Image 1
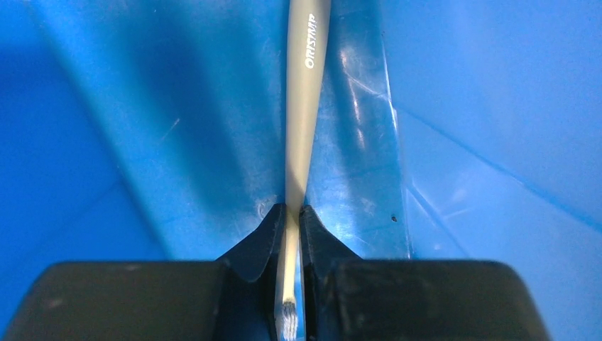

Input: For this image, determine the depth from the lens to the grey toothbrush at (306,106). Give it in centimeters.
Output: Its depth is about 12.2 cm.
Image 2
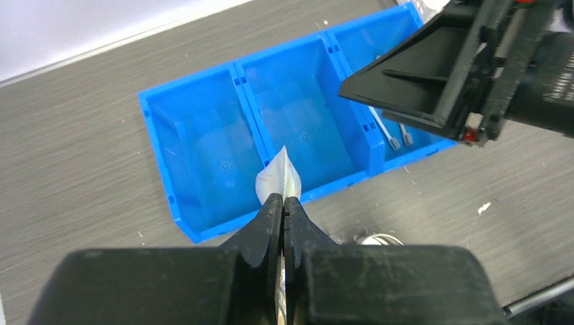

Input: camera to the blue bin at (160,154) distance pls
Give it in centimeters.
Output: Looks like 41.5 cm.
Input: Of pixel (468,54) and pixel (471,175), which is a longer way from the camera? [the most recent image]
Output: That would be pixel (471,175).
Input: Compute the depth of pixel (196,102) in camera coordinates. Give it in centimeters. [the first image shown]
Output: It's roughly 12.8 cm from the lens.
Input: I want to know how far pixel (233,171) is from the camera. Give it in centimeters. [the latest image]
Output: 52.4 cm.
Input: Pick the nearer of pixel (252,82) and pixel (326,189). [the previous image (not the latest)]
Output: Pixel (252,82).
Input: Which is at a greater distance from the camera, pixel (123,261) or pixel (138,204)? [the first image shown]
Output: Pixel (138,204), it's more distant.
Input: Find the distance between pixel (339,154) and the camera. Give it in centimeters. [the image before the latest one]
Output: About 14.1 cm from the camera.
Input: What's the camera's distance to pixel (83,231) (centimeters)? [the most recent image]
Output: Maybe 50.3 cm.
